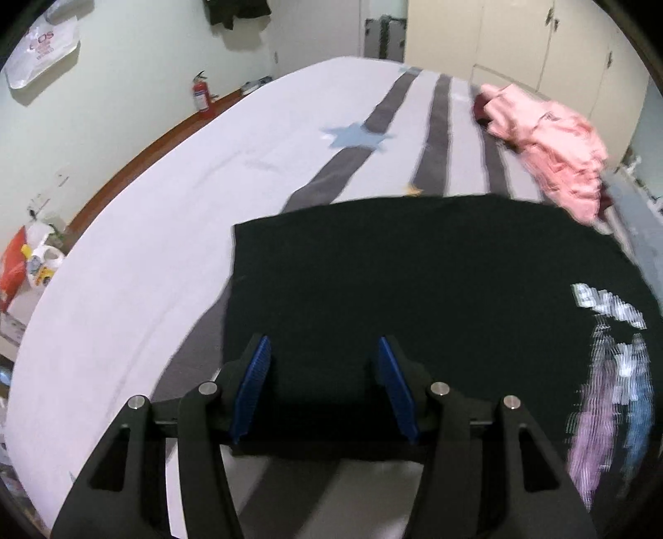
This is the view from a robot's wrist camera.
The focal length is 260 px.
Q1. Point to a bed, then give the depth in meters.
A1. 145,257, 0.212 m

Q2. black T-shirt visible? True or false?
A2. True.

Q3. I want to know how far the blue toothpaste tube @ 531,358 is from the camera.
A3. I don't see a blue toothpaste tube.

